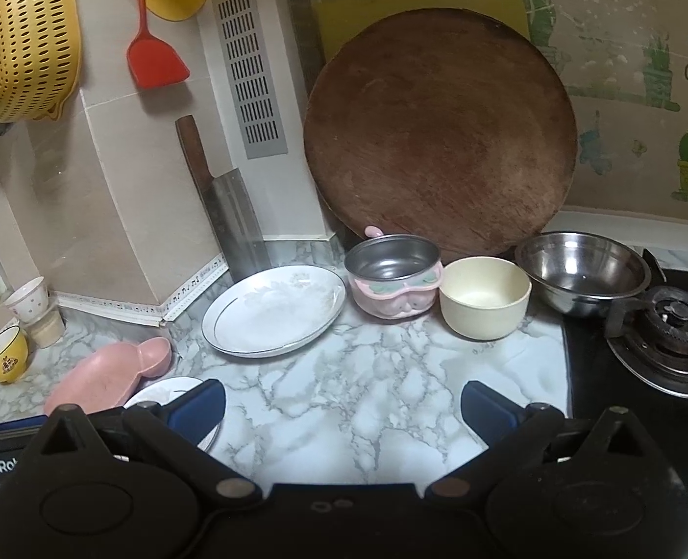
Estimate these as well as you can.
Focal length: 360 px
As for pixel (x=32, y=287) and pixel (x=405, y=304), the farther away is pixel (x=32, y=287).
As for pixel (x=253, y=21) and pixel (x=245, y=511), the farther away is pixel (x=253, y=21).
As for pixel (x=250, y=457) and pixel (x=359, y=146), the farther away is pixel (x=359, y=146).
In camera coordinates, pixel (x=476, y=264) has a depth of 46 cm.
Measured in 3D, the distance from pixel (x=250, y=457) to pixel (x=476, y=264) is 36 cm.
